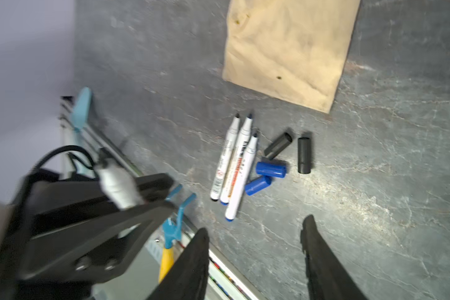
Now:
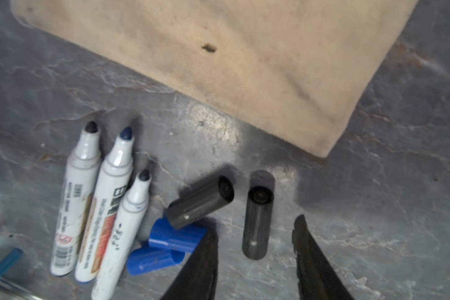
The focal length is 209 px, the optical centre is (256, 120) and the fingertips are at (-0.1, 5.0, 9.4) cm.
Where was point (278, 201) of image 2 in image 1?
[314, 144]
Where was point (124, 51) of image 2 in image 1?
[252, 83]
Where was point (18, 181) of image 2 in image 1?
[204, 150]
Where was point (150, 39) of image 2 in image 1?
[260, 78]
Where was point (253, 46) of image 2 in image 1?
[293, 73]
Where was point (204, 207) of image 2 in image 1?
[280, 146]
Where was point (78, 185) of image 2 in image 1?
[230, 141]
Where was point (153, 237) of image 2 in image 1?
[257, 167]
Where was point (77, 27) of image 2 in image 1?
[238, 78]
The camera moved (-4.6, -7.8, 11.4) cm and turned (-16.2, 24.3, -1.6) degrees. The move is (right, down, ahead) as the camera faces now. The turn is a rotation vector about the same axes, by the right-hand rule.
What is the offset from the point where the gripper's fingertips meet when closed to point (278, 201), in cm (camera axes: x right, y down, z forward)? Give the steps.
Same point in image 1: (314, 144)
Lens distortion: small
Corrected for the turn = (314, 144) rotated by (16.2, -24.3, 1.6) degrees = (223, 84)
Shift in y = 84 - 201 = -117 px
Pixels from centre = 84 - 120 = -36 px
Depth = (focal length * move down - pixels from centre * move ahead) / shift = (209 * (-7.8) - (-36) * 11.4) / (-117) = (-1630.2 - (-410.4)) / (-117) = -1219.8 / (-117) = 10.4 cm
Right of the camera ≈ 1.1 cm
Down from the camera ≈ 3.8 cm
Offset = (right, down, depth) - fingertips = (1.1, 3.8, 10.4) - (-0.1, 5.0, 9.4) = (1.2, -1.2, 1.0) cm
Between the fingers? maybe
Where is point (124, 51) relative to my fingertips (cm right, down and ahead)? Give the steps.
Same point in image 1: (252, 83)
Lens distortion: small, but non-square pixels can throw off triangulation
Estimated depth ≈ 8.2 cm
Right of the camera ≈ -5.2 cm
Down from the camera ≈ -2.5 cm
Offset = (right, down, depth) - fingertips = (-5.2, -2.5, 8.2) - (-0.1, 5.0, 9.4) = (-5.1, -7.5, -1.2) cm
Between the fingers? no
